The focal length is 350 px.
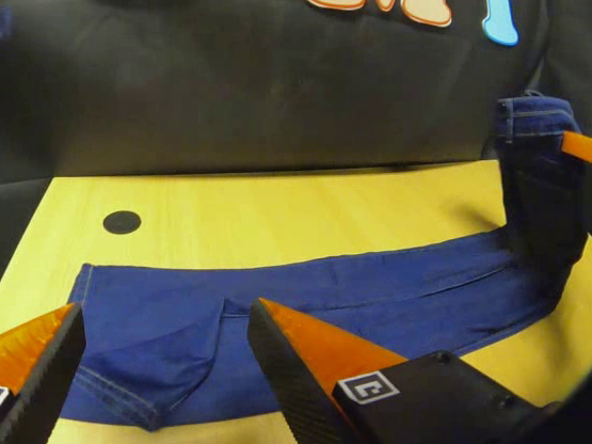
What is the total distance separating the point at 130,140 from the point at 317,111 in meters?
0.191

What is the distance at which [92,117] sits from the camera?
0.812ft

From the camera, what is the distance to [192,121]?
0.290 meters

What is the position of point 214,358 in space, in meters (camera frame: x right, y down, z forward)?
(-0.040, 0.092, 0.184)

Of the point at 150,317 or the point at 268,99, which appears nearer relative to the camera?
the point at 150,317

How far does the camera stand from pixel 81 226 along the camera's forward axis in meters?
0.246

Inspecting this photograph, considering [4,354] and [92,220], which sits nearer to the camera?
[4,354]

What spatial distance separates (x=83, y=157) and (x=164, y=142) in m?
0.084

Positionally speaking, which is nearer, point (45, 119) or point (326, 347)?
point (326, 347)

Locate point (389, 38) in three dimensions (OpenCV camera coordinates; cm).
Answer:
(11.5, -19.7, 29.9)

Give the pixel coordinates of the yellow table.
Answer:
(293, 215)

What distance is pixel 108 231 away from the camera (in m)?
0.251

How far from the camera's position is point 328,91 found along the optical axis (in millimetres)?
320

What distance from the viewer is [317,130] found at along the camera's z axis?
0.355m

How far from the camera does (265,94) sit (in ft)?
0.975

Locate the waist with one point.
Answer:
(532, 161)

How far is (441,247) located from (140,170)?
312 millimetres

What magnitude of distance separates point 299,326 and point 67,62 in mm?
272

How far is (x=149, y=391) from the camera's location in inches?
6.03
